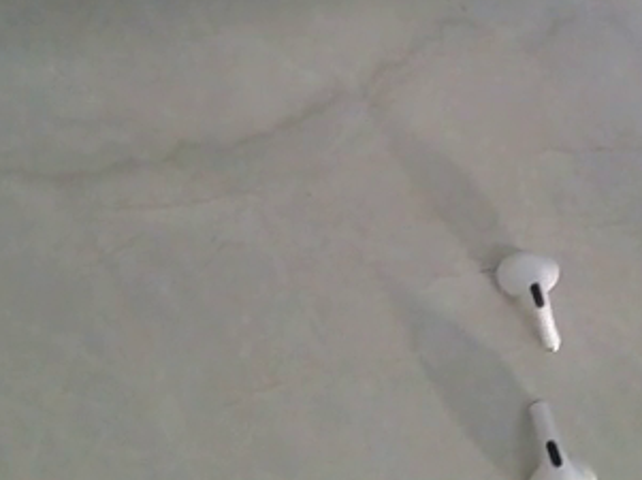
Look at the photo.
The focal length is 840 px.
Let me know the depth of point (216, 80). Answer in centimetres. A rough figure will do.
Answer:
approx. 26 cm
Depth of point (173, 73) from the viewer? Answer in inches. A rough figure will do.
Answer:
approx. 10 in
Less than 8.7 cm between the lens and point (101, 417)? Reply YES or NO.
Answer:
NO
